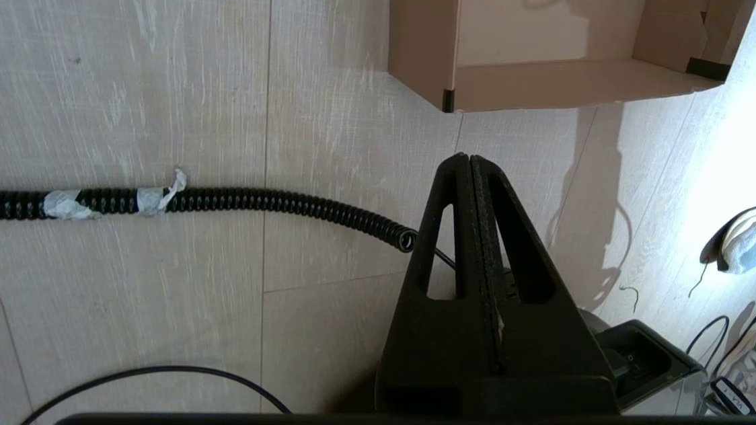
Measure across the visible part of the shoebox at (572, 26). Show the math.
Real size ≈ 33.4 cm
Edges: (389, 26), (745, 26)
Size in pixels = 745 − 389 = 356 px
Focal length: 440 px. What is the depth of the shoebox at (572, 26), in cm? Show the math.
Depth = focal length × real size / size in pixels = 440 × 33.4 / 356 = 41.3 cm
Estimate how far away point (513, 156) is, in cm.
51.9
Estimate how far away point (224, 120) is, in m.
0.359
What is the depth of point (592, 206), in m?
0.628
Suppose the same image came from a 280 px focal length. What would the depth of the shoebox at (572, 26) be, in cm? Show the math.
Depth = focal length × real size / size in pixels = 280 × 33.4 / 356 = 26.3 cm
